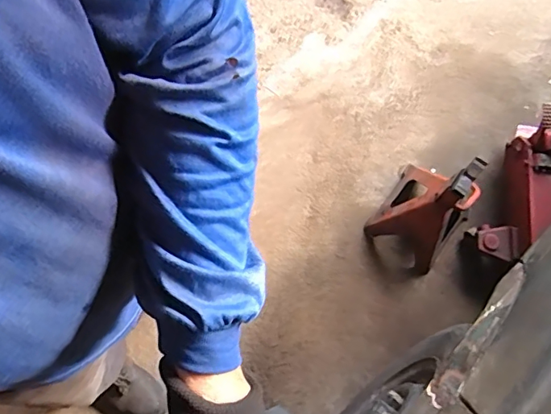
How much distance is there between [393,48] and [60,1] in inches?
63.16

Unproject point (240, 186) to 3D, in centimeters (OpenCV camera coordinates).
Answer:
(-2.5, -1.5, 35.3)

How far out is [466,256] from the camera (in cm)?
149.5

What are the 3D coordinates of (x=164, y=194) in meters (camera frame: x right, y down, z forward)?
(-0.077, -0.009, 0.342)

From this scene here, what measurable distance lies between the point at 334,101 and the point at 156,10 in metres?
1.382

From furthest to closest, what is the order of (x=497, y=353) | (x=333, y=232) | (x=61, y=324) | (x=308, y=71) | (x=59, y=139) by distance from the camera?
(x=308, y=71) → (x=333, y=232) → (x=497, y=353) → (x=61, y=324) → (x=59, y=139)

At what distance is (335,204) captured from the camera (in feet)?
4.975

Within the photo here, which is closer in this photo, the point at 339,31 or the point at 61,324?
the point at 61,324

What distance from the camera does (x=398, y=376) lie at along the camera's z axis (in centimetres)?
110.9

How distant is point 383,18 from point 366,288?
36.83 inches

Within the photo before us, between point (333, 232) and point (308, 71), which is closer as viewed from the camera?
point (333, 232)

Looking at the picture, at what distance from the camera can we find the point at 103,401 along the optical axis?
1309 mm

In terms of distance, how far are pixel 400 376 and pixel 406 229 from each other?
17.15 inches

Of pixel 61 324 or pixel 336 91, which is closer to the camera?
pixel 61 324

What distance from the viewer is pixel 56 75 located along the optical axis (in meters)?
0.246

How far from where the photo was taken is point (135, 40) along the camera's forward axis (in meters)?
0.292

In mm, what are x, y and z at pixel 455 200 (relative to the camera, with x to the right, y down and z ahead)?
(424, -16, 1173)

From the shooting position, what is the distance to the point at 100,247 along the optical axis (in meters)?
0.351

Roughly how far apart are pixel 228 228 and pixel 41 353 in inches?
6.72

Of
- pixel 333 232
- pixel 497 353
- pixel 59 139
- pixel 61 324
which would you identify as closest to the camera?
pixel 59 139

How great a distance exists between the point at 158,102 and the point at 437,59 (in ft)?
5.011

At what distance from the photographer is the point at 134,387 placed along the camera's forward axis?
1.280 metres

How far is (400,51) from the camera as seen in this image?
167.9cm
